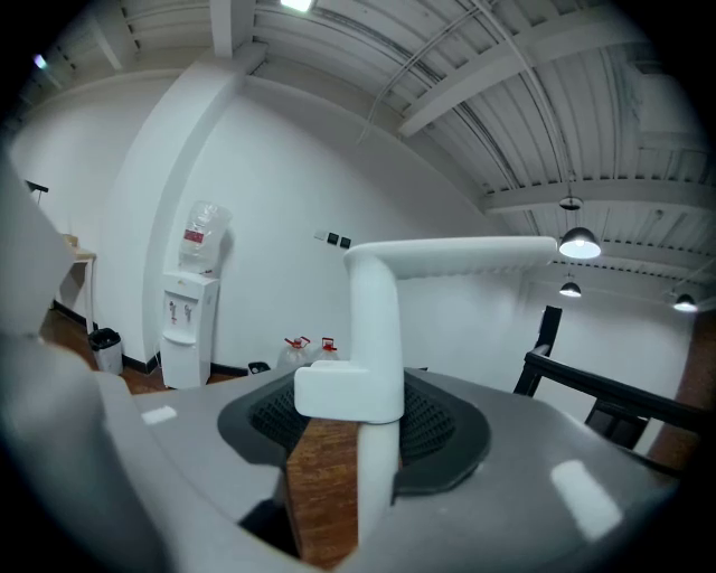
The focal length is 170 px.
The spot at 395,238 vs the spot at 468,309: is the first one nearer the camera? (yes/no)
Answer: Yes.
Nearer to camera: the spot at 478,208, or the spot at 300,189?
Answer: spot at 300,189
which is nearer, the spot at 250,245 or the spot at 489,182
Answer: spot at 250,245
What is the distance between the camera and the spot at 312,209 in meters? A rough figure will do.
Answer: 1.3
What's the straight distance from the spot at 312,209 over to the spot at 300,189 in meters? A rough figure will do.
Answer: 0.2
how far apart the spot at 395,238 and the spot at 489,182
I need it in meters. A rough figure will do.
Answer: 2.0
